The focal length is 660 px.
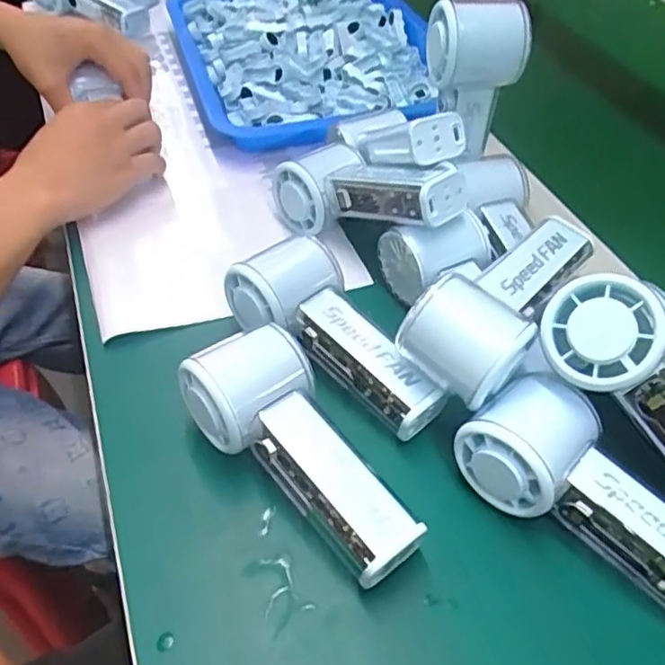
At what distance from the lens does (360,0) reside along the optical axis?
0.722 metres

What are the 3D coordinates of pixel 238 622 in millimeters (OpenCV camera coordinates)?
(-45, 138, 312)

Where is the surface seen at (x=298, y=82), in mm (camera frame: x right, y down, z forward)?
(-32, -236, 619)

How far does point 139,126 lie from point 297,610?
1.225ft

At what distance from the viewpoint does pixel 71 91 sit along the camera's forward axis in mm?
541

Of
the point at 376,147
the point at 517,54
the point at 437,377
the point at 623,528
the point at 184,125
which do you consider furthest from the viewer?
the point at 184,125

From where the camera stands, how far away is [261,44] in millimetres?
638

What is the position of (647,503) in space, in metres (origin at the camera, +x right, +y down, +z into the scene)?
(0.153, 0.083, 0.319)

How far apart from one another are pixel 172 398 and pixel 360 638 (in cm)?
18.2

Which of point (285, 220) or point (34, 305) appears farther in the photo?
point (34, 305)

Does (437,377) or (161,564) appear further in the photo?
(437,377)

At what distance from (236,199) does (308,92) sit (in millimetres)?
160

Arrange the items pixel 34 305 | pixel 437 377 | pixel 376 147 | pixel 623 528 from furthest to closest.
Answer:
pixel 34 305, pixel 376 147, pixel 437 377, pixel 623 528

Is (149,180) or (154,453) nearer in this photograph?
(154,453)

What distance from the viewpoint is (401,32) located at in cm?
68.9

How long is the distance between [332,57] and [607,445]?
451 mm

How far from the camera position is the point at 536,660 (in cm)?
30.6

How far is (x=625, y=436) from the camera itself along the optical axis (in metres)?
0.348

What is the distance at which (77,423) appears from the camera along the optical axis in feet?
1.945

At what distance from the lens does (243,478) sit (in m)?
0.374

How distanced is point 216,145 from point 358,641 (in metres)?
0.422

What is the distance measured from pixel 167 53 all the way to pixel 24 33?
1.097 ft

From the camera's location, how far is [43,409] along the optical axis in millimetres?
597
